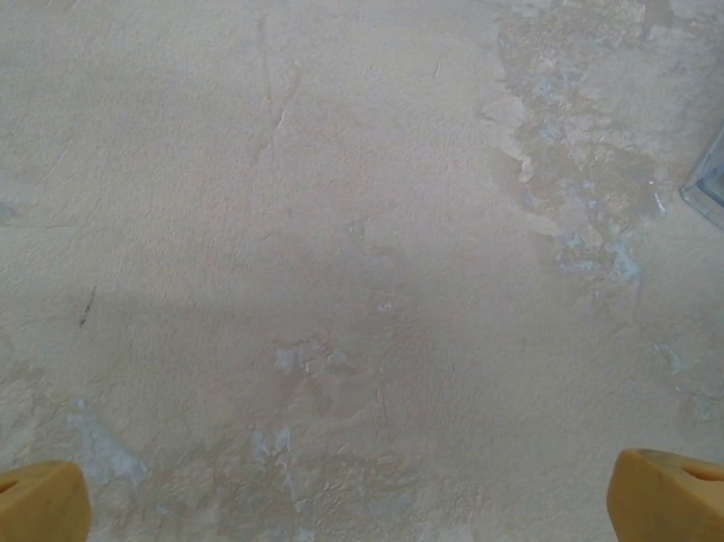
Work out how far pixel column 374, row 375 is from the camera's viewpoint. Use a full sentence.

Pixel column 374, row 375 is at a depth of 19.6 cm.

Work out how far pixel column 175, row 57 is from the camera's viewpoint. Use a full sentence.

Pixel column 175, row 57 is at a depth of 23.2 cm.

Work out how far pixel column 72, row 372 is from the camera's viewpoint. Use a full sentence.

Pixel column 72, row 372 is at a depth of 17.3 cm.

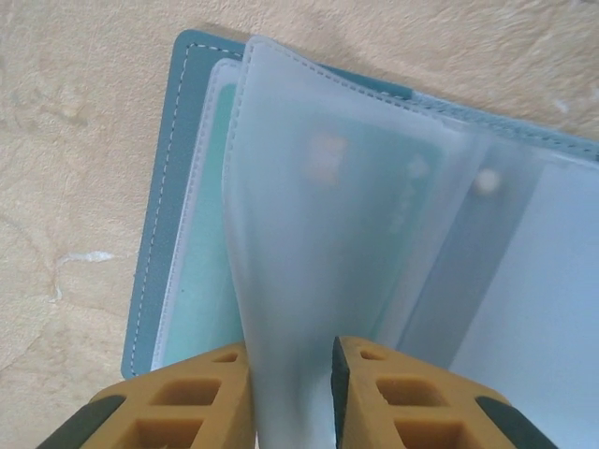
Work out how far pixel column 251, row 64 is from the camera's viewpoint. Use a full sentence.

Pixel column 251, row 64 is at a depth of 9.2 cm.

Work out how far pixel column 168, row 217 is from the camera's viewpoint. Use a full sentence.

Pixel column 168, row 217 is at a depth of 10.5 cm.

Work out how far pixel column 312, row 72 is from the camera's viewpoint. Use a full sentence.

Pixel column 312, row 72 is at a depth of 8.9 cm.

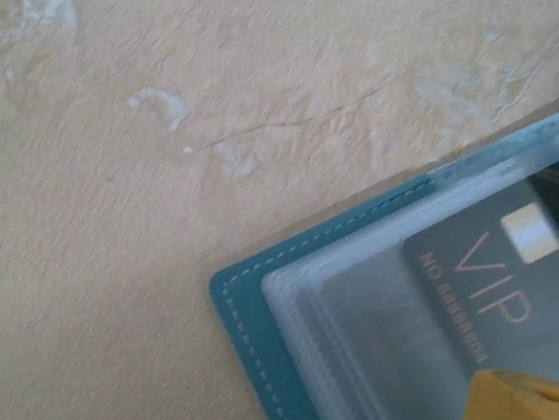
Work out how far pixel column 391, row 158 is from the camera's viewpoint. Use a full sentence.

Pixel column 391, row 158 is at a depth of 13.5 cm.

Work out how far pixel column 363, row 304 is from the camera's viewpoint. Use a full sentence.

Pixel column 363, row 304 is at a depth of 12.2 cm.

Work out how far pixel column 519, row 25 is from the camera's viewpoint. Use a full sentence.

Pixel column 519, row 25 is at a depth of 14.0 cm.

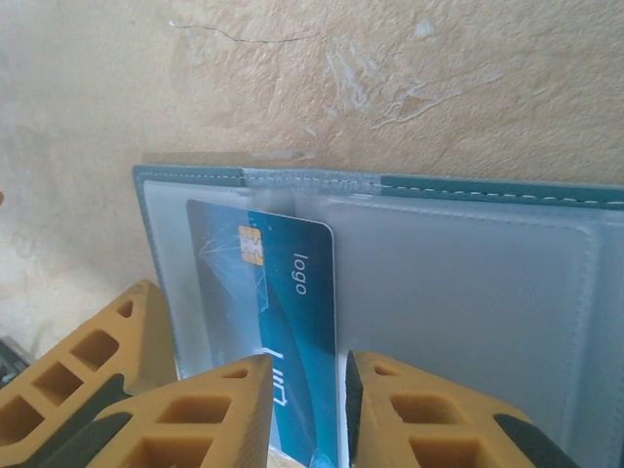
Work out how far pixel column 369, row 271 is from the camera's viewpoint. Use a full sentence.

Pixel column 369, row 271 is at a depth of 9.6 cm.

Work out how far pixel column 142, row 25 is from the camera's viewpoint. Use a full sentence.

Pixel column 142, row 25 is at a depth of 12.4 cm.

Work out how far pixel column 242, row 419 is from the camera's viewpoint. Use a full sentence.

Pixel column 242, row 419 is at a depth of 6.3 cm.

